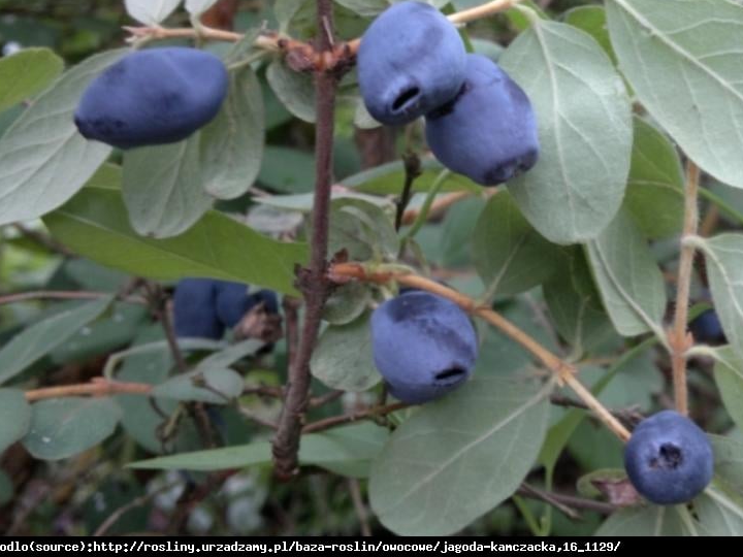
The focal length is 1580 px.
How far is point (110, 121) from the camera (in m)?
0.169
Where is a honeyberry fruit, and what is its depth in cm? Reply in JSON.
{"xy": [153, 98], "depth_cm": 17.0}
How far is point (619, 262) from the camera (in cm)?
19.6
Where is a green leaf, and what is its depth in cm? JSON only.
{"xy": [176, 254], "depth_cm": 20.7}
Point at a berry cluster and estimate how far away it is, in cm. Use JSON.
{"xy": [447, 95], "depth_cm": 16.6}
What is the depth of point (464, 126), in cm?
16.8
